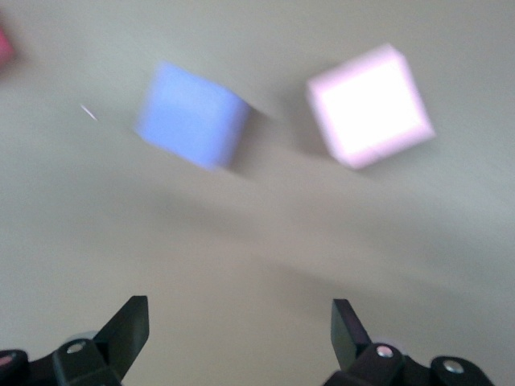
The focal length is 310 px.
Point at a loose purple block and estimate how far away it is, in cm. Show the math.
Pixel: (192, 117)
Endpoints: (176, 153), (210, 81)
Apparent size = √((210 − 176)² + (153 − 81)²) = 80 px
Real size ≈ 5.9 cm
Depth = focal length × real size / apparent size = 310 × 5.9 / 80 = 22.9 cm
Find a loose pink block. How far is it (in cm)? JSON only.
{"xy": [368, 105], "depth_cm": 21.0}
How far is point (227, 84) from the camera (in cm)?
28.4
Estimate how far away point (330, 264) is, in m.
0.296
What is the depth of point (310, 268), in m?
0.299
